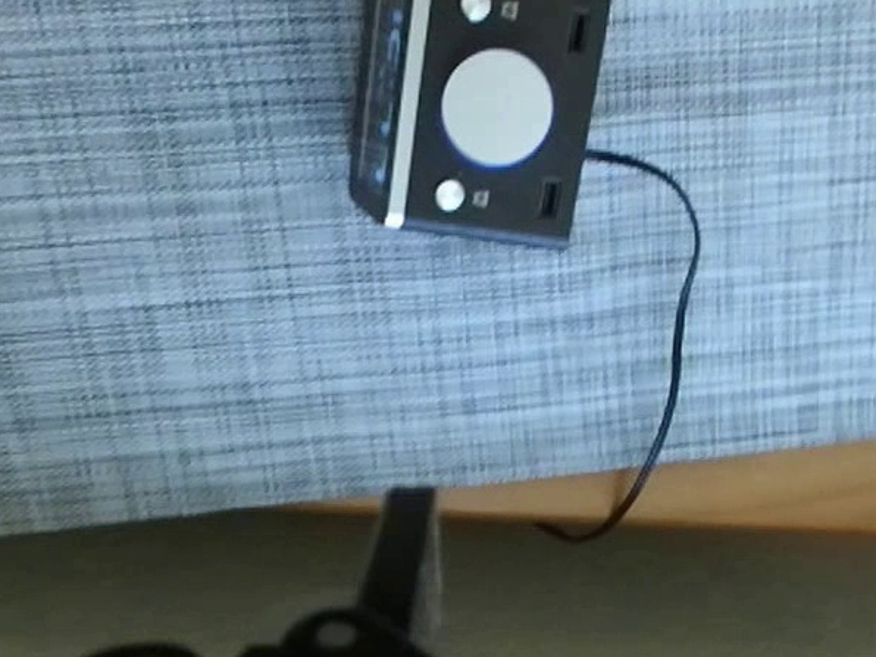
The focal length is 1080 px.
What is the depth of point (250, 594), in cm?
56.3
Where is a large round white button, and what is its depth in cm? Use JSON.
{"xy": [498, 108], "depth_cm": 38.2}
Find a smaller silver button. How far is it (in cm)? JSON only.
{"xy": [478, 2], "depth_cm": 37.1}
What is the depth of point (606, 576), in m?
0.619
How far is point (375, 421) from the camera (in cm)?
48.9
